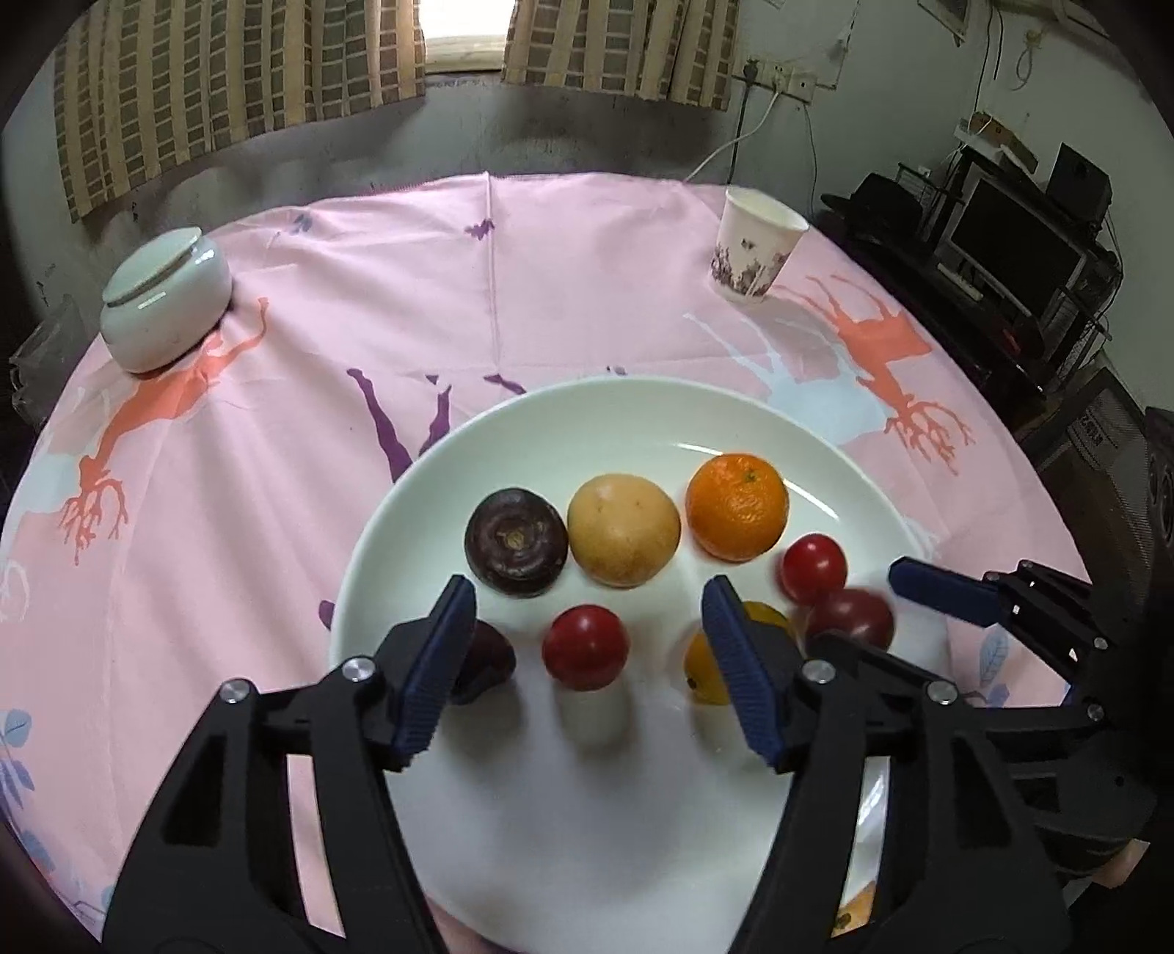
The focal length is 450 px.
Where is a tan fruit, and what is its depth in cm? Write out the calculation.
Position in the image: (624, 530)
Endpoints: (579, 487), (661, 570)
Size in the image = sqrt((661 - 579)**2 + (570 - 487)**2) = 117 px
Actual size ~ 4.6 cm
Distance = focal length * actual size / size in the image = 450 * 4.6 / 117 = 17.7 cm
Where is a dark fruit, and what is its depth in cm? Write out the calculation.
Position in the image: (516, 541)
Endpoints: (469, 518), (563, 566)
Size in the image = sqrt((563 - 469)**2 + (566 - 518)**2) = 106 px
Actual size ~ 4.1 cm
Distance = focal length * actual size / size in the image = 450 * 4.1 / 106 = 17.4 cm
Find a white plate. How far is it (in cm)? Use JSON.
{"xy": [514, 845], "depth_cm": 11.4}
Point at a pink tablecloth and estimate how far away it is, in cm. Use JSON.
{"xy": [514, 294], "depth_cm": 31.4}
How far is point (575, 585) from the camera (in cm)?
18.2
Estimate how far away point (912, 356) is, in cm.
31.6
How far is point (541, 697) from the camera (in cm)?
15.3
